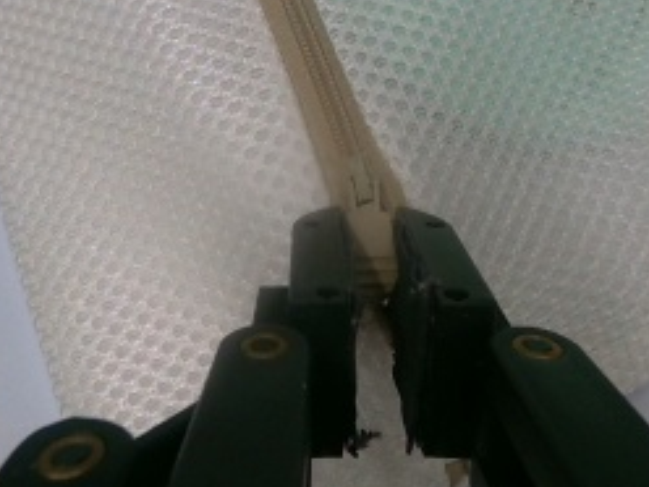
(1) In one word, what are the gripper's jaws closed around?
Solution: Zipper
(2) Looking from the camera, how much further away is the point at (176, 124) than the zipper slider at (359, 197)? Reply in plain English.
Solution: The depth gap between the zipper slider at (359, 197) and the farther point at (176, 124) is 1.3 in.
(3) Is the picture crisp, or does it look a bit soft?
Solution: Soft and slightly blurry
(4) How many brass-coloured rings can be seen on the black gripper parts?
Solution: Three rings
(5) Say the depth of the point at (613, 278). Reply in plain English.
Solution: Relative to the camera, the point at (613, 278) sits at a depth of 5.4 in.
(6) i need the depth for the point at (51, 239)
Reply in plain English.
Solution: The point at (51, 239) is at a depth of 5.5 in.
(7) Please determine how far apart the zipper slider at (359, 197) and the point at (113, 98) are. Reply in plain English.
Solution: A straight line from the zipper slider at (359, 197) to the point at (113, 98) would be 3.0 in long.
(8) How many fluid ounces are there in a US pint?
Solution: There are 16 US fluid ounces in a US pint.
